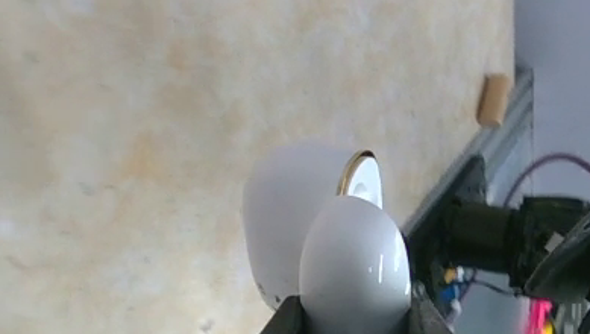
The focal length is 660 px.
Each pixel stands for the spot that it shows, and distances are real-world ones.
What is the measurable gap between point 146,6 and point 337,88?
0.534ft

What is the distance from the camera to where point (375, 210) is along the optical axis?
0.133m

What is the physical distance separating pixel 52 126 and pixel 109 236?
2.03 inches

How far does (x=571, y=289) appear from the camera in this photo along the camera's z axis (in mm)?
212

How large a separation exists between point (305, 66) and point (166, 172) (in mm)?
124

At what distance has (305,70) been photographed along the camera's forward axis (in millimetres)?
387

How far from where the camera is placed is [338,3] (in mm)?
409

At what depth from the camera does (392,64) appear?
48.0 centimetres

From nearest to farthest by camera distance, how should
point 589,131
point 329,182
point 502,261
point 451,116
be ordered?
point 329,182, point 502,261, point 451,116, point 589,131

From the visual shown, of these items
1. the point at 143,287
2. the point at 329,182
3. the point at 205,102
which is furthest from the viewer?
the point at 205,102

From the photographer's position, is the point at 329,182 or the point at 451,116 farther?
the point at 451,116

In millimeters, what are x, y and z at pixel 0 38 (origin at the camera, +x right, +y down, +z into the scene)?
(-96, -41, 230)

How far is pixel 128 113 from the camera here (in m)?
0.278

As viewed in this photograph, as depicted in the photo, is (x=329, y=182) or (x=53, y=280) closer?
(x=329, y=182)

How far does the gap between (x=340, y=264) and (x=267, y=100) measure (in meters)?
0.240

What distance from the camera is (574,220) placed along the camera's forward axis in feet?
1.623

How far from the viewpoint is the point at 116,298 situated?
0.923ft

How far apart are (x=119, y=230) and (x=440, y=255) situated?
0.359 metres

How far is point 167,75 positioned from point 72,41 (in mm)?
50

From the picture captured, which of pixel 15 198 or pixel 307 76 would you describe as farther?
pixel 307 76

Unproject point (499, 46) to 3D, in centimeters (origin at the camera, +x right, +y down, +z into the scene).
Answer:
(21.9, -12.8, 69.5)

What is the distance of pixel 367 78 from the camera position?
45.1cm

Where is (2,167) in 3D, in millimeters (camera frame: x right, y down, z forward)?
(-99, 1, 234)
